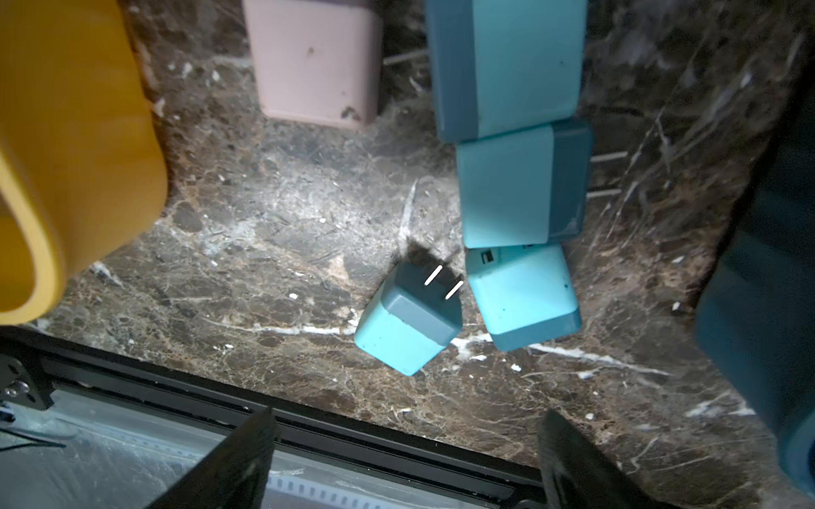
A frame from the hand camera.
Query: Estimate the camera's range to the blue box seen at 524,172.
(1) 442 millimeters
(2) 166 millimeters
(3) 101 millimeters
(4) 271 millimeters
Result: 3
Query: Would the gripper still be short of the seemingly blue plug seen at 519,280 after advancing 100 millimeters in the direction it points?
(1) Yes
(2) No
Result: 2
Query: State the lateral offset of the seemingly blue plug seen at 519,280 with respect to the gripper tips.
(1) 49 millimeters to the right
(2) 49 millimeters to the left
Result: 1
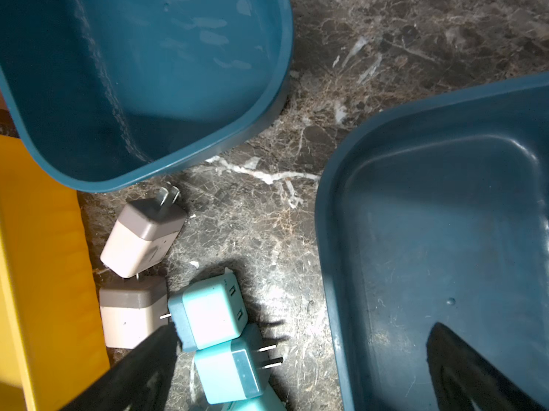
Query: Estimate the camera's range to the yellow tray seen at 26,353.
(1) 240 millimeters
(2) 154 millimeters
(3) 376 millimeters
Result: 2
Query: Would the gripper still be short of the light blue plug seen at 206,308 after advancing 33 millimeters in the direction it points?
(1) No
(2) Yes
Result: 2
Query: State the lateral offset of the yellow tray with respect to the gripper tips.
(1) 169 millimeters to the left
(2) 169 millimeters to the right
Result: 1
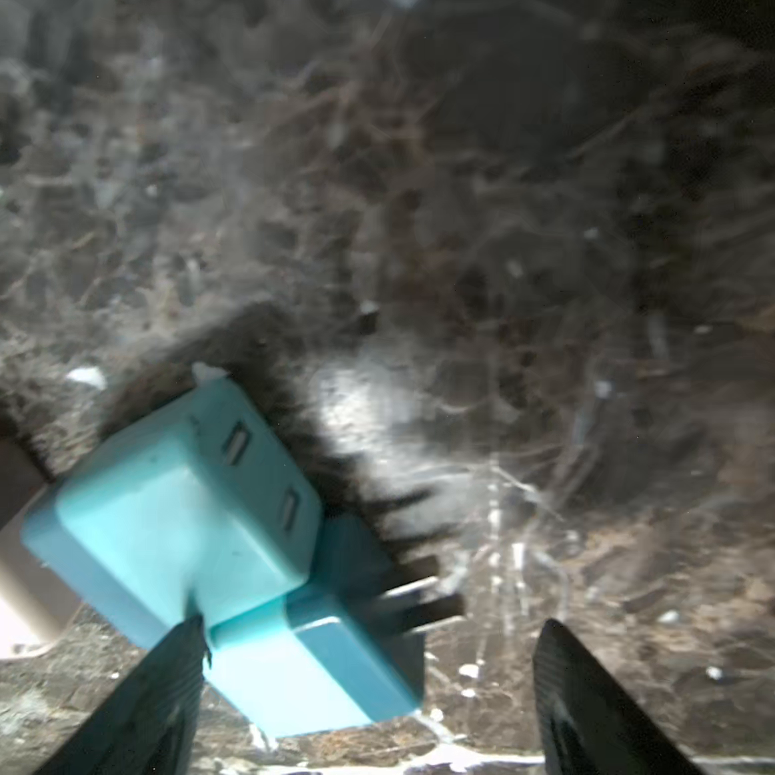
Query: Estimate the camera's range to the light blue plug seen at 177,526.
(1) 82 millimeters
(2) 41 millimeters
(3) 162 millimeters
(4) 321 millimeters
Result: 1
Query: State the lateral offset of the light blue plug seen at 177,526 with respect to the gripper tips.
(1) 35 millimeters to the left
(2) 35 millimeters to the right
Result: 1
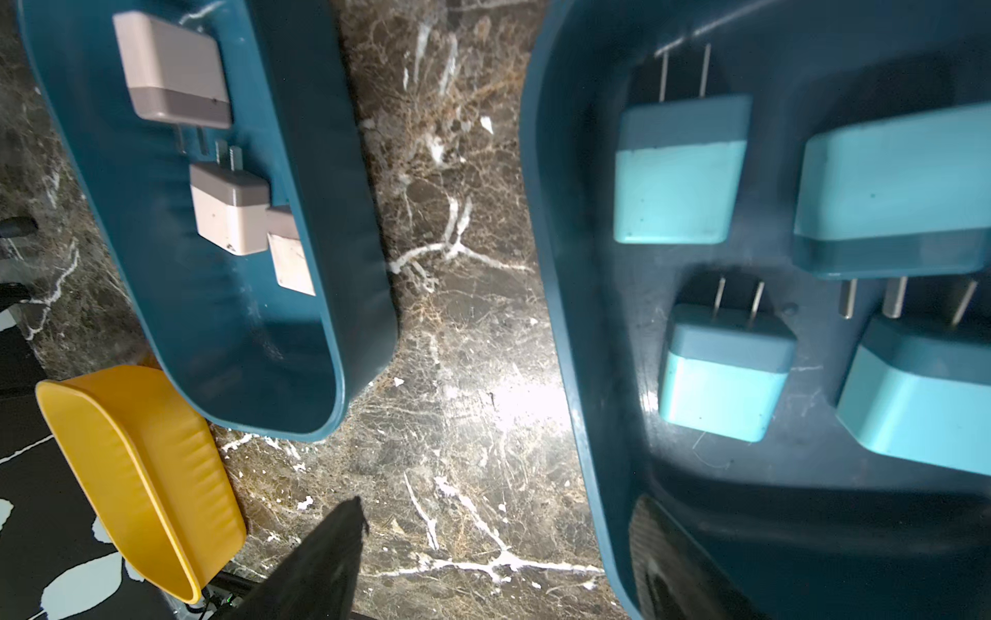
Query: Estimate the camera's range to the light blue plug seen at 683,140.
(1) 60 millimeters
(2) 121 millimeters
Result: 2
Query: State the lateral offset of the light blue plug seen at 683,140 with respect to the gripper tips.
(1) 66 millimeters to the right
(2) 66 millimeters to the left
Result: 1
